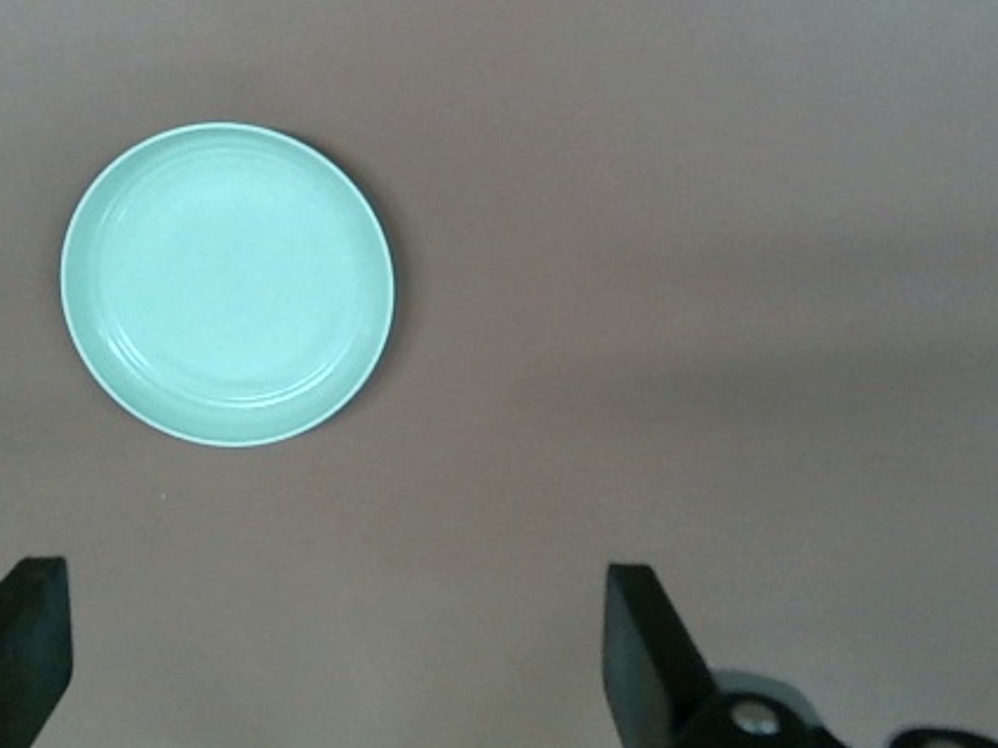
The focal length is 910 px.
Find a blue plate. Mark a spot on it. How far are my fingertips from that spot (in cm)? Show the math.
Where the fingertips would meet: at (346, 584), depth ≈ 16.4 cm
Blue plate: at (224, 262), depth ≈ 55.6 cm
Ahead = object depth - fingertip depth = 55.6 - 16.4 = 39.2 cm
Right of the fingertips ≈ -10.0 cm
Down from the fingertips ≈ -5.4 cm
Straight-line distance = sqrt(ahead^2 + right^2 + down^2) = sqrt(39.2^2 + (-10.0)^2 + (-5.4)^2) = 40.8 cm
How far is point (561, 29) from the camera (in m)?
0.529
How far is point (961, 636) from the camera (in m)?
0.604
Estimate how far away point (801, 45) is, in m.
0.528
